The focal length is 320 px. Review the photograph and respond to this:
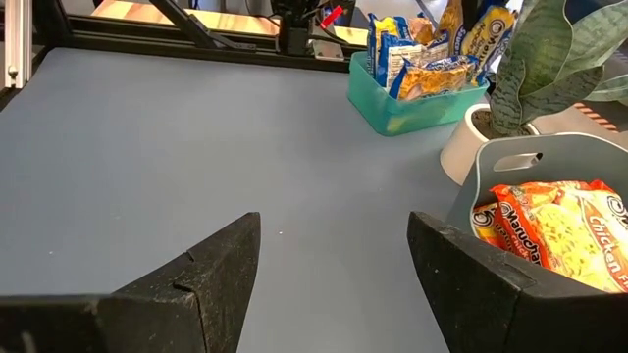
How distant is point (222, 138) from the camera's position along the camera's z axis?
16.01 inches

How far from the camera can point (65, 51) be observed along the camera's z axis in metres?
0.477

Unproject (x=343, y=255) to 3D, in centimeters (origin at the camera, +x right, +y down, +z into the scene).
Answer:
(3.1, 7.9, 32.2)

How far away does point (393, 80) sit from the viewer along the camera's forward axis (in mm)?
414

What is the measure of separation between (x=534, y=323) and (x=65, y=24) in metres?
0.630

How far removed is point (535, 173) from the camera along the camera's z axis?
12.97 inches

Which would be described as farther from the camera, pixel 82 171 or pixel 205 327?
pixel 82 171

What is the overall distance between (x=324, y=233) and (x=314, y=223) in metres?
0.016

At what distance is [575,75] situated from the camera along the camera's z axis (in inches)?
10.98

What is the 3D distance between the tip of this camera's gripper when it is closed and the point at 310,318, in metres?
0.198

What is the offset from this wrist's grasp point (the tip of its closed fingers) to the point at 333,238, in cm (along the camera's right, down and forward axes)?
(1.1, 4.6, 22.4)

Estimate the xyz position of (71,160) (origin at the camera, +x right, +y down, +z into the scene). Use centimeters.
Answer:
(-26.6, -1.8, 34.8)

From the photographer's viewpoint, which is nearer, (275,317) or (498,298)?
(498,298)

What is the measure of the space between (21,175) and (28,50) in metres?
0.206

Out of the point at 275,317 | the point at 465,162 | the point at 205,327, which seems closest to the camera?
the point at 205,327

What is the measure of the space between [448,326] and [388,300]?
22.9 centimetres

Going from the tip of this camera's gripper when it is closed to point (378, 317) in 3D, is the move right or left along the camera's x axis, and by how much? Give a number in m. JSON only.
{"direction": "right", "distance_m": 0.048}

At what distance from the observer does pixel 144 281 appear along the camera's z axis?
6.2 centimetres

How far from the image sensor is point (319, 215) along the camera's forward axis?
350 mm

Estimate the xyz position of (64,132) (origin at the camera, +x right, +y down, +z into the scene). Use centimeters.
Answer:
(-29.2, -5.1, 37.2)

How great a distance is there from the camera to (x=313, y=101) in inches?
19.22

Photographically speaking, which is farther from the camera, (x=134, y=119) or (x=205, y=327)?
(x=134, y=119)

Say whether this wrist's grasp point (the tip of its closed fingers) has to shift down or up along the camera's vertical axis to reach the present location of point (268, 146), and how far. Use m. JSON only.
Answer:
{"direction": "up", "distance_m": 0.057}

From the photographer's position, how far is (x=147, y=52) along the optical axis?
50.3 centimetres

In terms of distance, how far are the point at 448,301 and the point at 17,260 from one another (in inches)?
13.64

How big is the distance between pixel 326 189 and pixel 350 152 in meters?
0.076

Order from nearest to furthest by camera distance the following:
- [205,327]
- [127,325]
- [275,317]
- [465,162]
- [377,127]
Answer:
[127,325]
[205,327]
[275,317]
[465,162]
[377,127]
